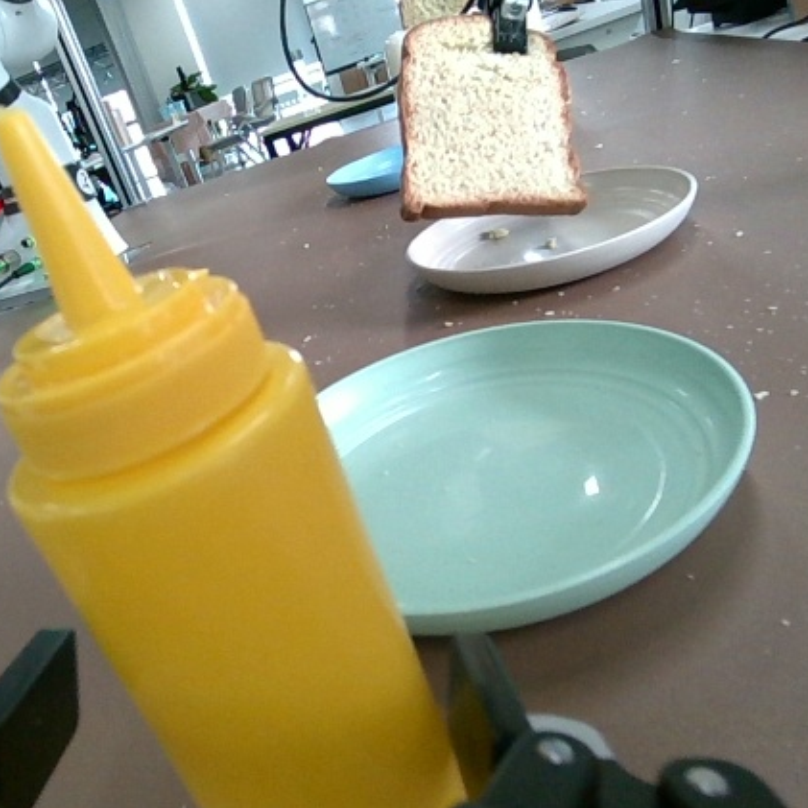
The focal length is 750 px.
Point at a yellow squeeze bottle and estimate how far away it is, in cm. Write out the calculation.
Pixel: (215, 557)
Endpoints: (35, 544), (325, 432)
Size in the image = sqrt((325 - 35)**2 + (544 - 432)**2) = 311 px
Actual size ~ 4.3 cm
Depth = focal length * actual size / size in the image = 750 * 4.3 / 311 = 10.4 cm
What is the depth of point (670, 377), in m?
0.30
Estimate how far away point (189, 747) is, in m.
0.12
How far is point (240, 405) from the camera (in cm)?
9.7
